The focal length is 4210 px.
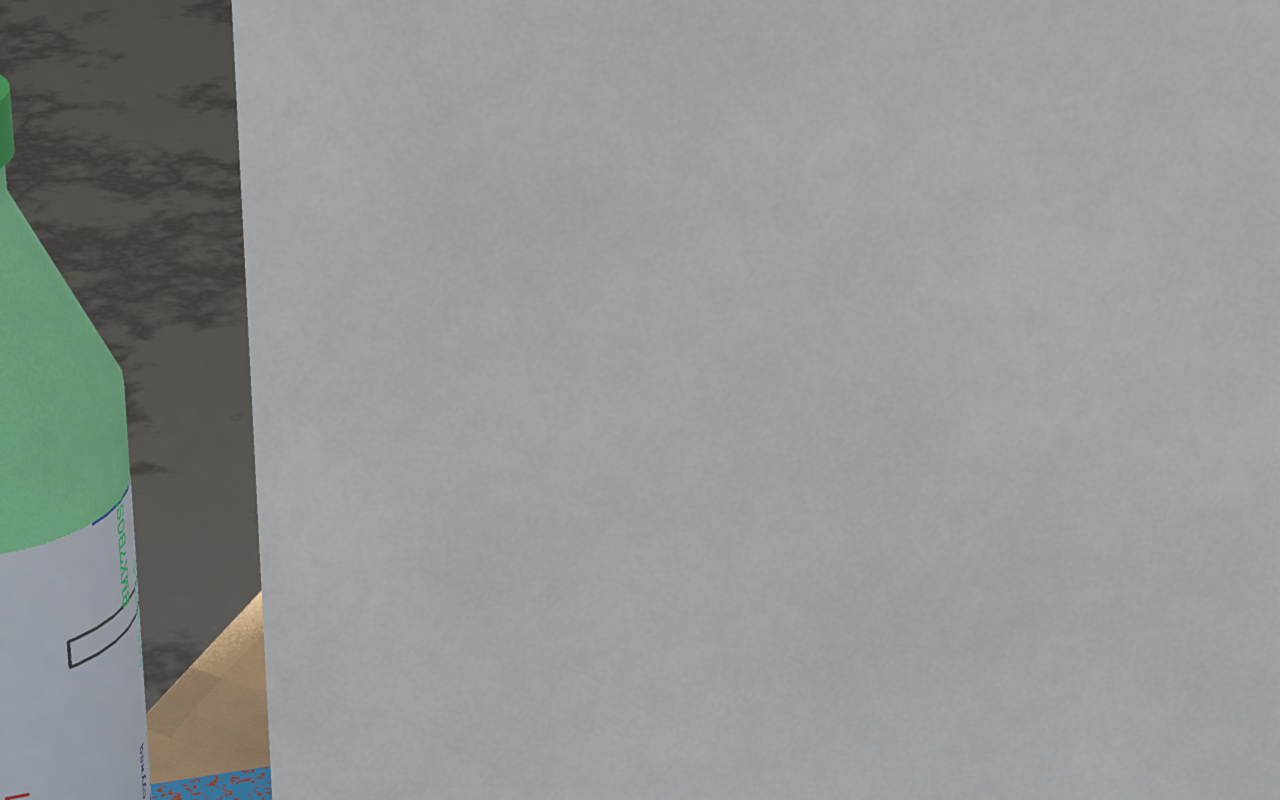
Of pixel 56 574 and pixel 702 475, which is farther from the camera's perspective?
pixel 56 574

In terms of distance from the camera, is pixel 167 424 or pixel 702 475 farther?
pixel 167 424

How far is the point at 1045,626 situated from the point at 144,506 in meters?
2.010

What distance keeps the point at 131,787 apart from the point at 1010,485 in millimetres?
337

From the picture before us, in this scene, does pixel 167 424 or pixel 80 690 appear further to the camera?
pixel 167 424

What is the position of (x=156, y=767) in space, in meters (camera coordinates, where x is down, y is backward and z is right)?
(0.085, -0.976, -0.112)

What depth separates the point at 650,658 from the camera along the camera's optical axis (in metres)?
0.565

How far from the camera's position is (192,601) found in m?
2.431

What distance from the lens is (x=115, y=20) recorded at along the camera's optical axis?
3326 mm

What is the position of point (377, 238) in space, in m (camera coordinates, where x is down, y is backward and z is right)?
(-0.021, -0.539, -0.034)

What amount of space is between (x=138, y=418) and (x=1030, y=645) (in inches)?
83.59

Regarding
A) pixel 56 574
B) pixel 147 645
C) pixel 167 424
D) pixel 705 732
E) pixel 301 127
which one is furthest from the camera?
pixel 167 424

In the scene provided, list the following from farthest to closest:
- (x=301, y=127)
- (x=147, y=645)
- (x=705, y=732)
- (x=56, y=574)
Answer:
(x=147, y=645) → (x=56, y=574) → (x=705, y=732) → (x=301, y=127)

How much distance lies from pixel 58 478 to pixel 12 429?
14 millimetres

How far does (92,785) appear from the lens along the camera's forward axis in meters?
0.836

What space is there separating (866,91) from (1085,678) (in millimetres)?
90

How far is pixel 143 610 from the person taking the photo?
95.31 inches

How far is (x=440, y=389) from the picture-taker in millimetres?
548

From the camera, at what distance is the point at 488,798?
57.4cm

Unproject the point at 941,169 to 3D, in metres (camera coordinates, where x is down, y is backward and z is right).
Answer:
(-0.029, -0.536, 0.038)

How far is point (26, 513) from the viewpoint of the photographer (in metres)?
0.803

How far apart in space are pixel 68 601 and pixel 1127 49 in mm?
345

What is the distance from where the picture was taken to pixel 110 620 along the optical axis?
32.61 inches
